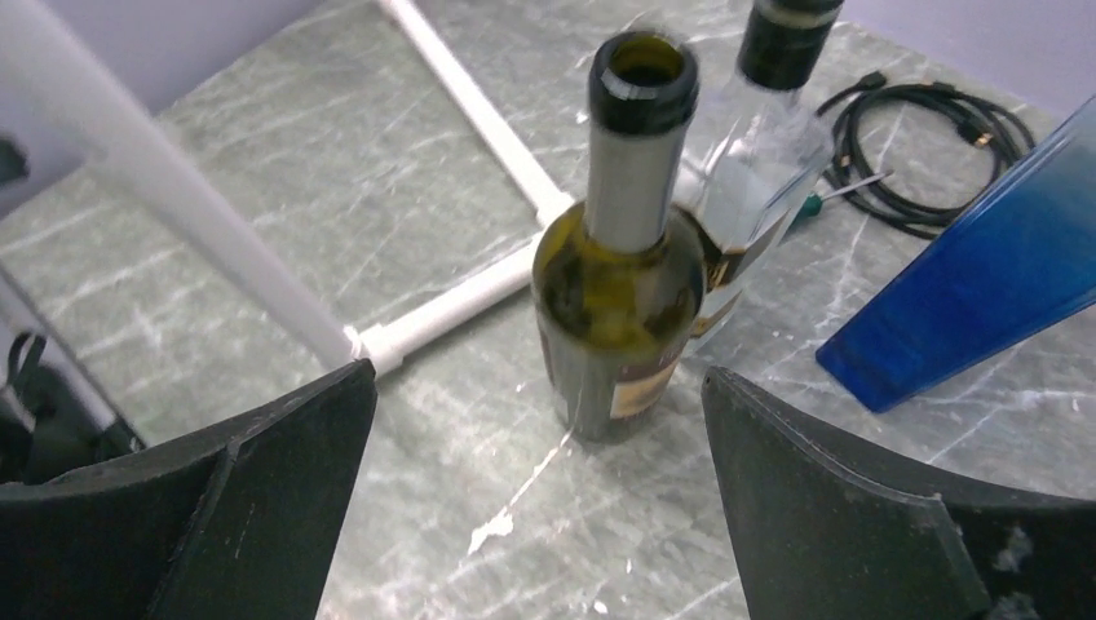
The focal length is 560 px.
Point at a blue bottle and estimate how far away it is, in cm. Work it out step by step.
Location: (998, 278)
Edges: (952, 225), (1046, 326)
Apparent size = √((1046 − 952)² + (326 − 225)²) = 138 px
Real size ≈ 6.0 cm
Distance = focal length × real size ÷ apparent size = 560 × 6.0 ÷ 138 = 24.3 cm
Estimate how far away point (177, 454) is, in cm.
8.6
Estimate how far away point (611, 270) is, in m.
0.21
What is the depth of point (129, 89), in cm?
52.8
